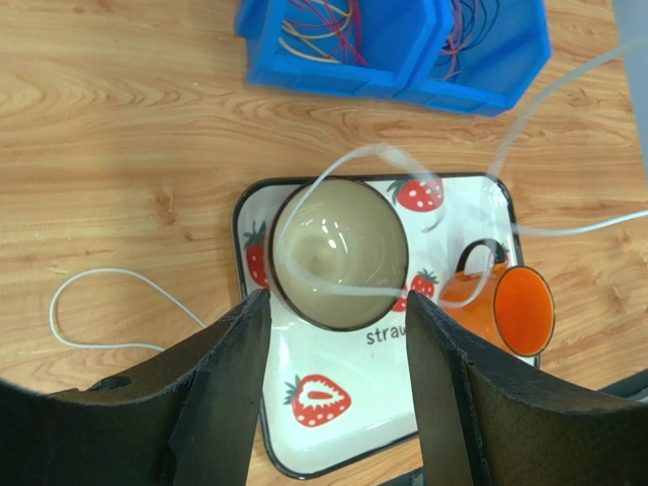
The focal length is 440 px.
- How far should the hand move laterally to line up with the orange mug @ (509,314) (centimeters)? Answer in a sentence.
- The left-right offset of the orange mug @ (509,314) with respect to the end effector is 18.3 centimeters to the right.
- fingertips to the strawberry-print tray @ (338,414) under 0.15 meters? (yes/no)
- no
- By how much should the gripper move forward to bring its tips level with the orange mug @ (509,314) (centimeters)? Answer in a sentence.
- To be level with the orange mug @ (509,314), the gripper must still advance 16.7 centimeters.
